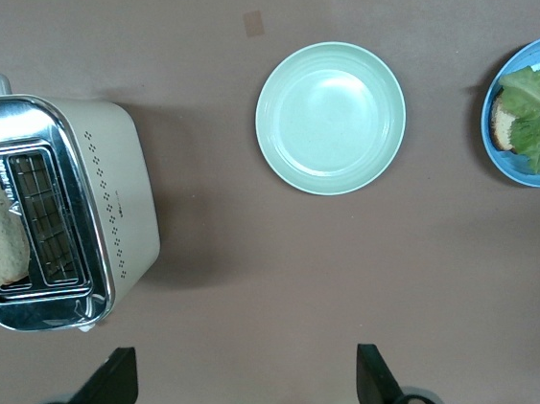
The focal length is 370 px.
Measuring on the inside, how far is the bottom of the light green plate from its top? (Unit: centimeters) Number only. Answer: 1.4
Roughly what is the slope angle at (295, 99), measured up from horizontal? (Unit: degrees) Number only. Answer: 6
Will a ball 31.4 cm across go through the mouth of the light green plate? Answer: No.
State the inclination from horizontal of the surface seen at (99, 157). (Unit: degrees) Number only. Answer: 89
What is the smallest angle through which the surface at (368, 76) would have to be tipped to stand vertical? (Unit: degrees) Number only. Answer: 71
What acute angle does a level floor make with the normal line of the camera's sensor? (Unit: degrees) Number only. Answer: 77
